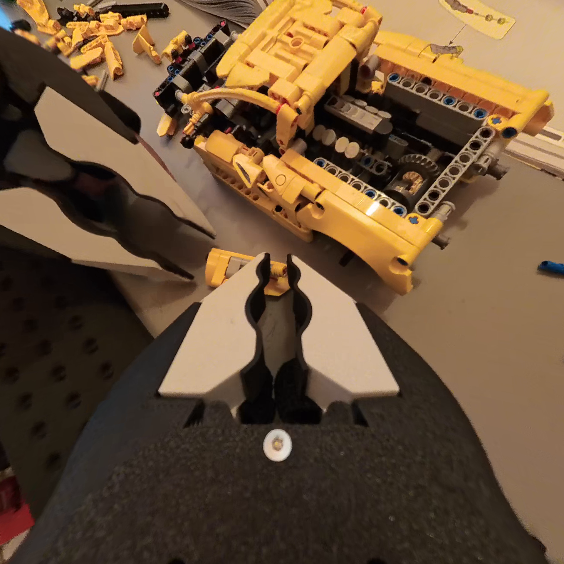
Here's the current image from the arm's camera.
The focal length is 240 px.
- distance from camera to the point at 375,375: 7 cm
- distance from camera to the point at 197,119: 15 cm
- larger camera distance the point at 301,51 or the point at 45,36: The point at 45,36
